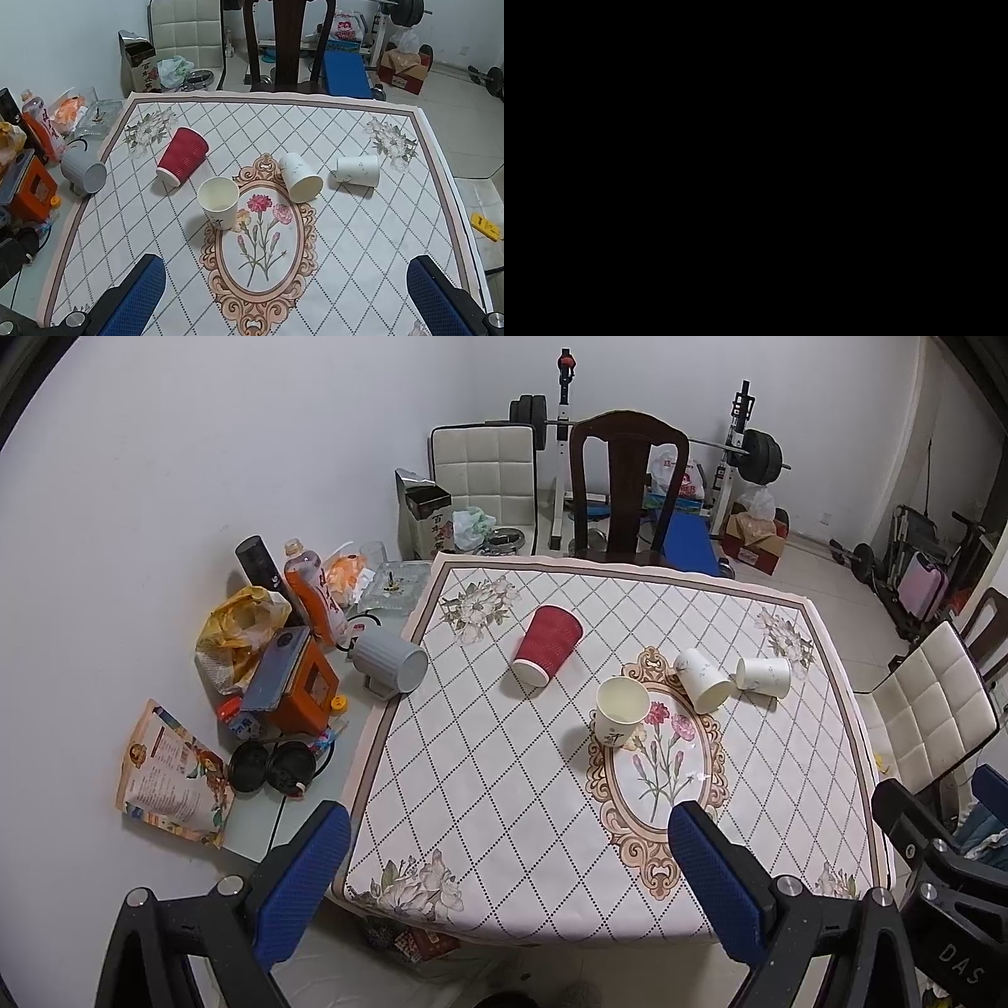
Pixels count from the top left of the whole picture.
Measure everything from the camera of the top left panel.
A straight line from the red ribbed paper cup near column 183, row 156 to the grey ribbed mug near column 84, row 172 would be 23 centimetres long.
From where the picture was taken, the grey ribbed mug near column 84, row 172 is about 51 centimetres away.
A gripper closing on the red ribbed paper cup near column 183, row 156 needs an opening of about 8 centimetres.
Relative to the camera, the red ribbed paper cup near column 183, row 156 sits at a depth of 56 centimetres.
